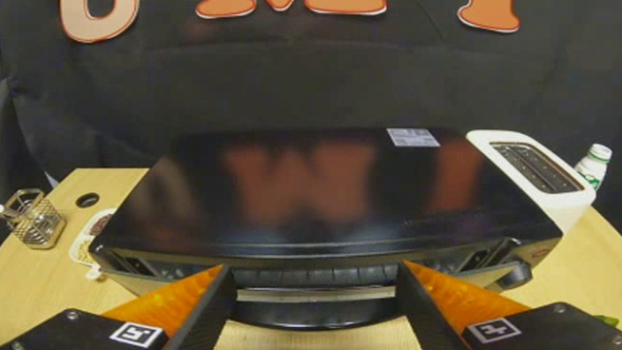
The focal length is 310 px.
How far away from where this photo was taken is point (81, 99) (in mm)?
637

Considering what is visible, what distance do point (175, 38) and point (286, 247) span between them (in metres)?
0.589

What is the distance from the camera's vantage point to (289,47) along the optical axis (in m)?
0.574

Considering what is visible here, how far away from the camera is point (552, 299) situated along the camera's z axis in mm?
325

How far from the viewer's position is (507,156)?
1.322 feet

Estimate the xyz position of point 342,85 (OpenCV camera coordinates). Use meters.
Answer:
(0.066, -0.214, 0.620)

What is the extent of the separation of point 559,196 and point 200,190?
0.413 metres

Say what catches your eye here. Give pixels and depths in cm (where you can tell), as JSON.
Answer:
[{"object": "white sticker", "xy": [413, 136], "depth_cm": 37.5}, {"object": "white slot toaster", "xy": [535, 173], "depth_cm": 36.0}, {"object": "bottle", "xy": [593, 165]}, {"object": "glossy black boxy toaster oven", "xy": [326, 200], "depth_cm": 25.7}]

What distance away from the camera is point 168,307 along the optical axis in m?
0.107

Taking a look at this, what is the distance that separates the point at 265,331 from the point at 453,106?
2.057 ft

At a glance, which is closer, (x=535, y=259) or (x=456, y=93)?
(x=535, y=259)

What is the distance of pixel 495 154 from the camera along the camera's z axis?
0.388 m

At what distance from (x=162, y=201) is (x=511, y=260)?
0.982ft

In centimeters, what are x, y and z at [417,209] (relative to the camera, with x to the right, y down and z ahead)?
(8.6, 3.3, 24.2)

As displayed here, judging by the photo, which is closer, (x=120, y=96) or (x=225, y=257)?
(x=225, y=257)

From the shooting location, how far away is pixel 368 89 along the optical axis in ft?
2.049

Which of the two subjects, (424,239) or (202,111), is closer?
(424,239)

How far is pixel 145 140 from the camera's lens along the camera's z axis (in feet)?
2.323
